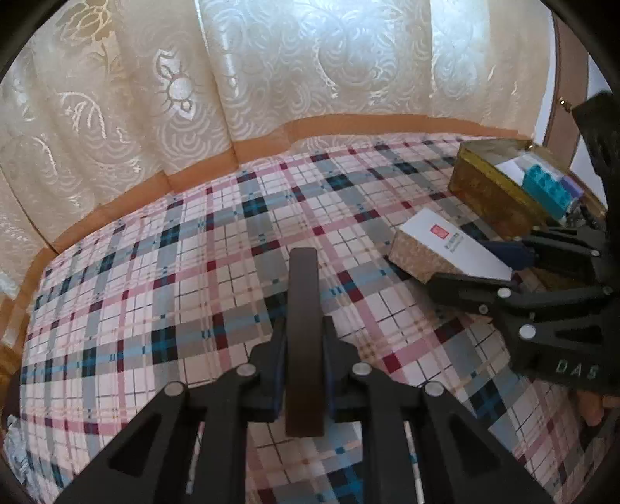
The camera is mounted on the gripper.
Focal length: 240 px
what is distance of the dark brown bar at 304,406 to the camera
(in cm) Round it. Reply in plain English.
Seen from the camera, the dark brown bar at 304,406 lies at a depth of 9 centimeters.
